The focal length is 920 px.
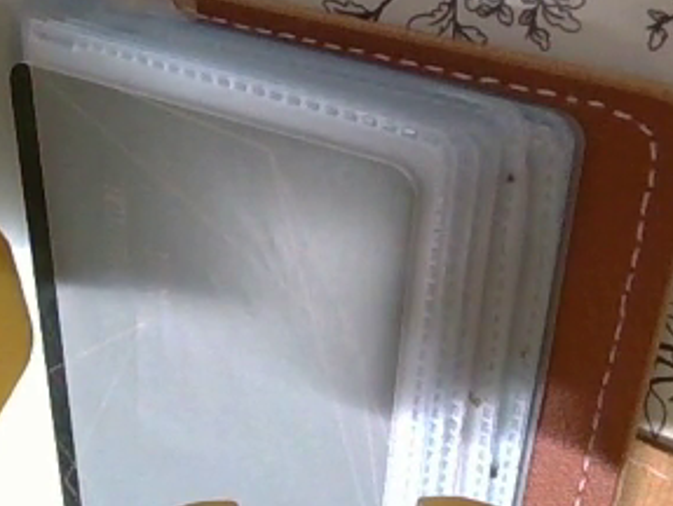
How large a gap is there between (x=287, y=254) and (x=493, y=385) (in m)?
0.027

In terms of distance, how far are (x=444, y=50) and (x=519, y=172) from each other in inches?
0.61

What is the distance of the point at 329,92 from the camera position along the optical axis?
9.2 centimetres

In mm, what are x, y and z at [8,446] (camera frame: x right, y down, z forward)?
(-58, 34, 162)

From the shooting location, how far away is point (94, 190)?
114mm

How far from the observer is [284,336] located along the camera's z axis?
4.23 inches

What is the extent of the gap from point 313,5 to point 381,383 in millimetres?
43

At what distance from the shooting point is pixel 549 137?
8.7 centimetres

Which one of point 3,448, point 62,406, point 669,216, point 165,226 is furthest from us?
point 3,448

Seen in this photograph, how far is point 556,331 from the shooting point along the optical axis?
9.8cm

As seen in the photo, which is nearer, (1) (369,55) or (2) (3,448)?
(1) (369,55)

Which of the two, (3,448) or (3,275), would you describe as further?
(3,448)

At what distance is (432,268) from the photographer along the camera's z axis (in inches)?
3.70

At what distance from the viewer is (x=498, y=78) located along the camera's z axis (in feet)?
0.299

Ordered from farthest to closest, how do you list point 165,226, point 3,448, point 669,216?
1. point 3,448
2. point 165,226
3. point 669,216

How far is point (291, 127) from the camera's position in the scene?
9.4 cm

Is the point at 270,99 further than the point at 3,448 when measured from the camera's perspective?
No

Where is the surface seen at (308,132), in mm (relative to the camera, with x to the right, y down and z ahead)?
(-3, -12, 94)

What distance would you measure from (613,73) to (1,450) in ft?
0.419

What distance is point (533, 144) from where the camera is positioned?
0.285 feet

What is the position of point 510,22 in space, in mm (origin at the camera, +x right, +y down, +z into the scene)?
(17, -23, 91)

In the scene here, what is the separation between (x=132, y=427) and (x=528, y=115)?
0.074 meters
